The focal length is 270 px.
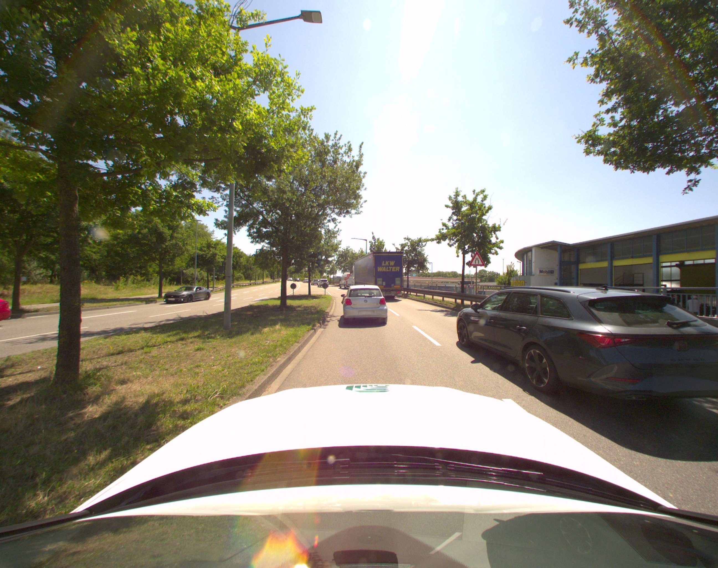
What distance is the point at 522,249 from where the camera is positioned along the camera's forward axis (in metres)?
29.0

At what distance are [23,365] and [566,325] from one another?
8753mm

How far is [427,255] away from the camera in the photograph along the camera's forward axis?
26.5 meters

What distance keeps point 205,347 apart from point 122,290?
36137 millimetres

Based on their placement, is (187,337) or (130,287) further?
(130,287)

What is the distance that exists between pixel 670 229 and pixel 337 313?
73.8 feet

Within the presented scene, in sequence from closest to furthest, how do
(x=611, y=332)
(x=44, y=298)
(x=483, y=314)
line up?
(x=611, y=332) < (x=483, y=314) < (x=44, y=298)

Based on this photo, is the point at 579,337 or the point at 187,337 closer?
the point at 579,337

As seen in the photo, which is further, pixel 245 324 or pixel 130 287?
pixel 130 287

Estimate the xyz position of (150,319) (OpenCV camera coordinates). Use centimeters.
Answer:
(-968, 164, 1216)

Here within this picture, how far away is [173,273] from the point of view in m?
42.6

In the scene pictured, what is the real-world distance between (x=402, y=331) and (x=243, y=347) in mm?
4517

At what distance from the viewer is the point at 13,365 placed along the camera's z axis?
4.66 metres

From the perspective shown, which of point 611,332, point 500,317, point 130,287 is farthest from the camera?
point 130,287

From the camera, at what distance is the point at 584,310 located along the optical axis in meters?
3.28

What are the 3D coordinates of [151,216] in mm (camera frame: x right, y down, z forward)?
(-4304, -1312, 5427)

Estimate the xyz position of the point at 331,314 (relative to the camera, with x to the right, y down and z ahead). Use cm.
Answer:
(-155, 154, 1295)

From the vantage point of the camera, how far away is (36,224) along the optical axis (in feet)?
46.9

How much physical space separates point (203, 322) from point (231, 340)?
11.1 feet

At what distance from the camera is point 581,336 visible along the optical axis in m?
3.19

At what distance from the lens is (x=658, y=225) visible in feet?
58.8

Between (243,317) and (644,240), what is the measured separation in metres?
26.8

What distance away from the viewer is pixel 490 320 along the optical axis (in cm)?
502
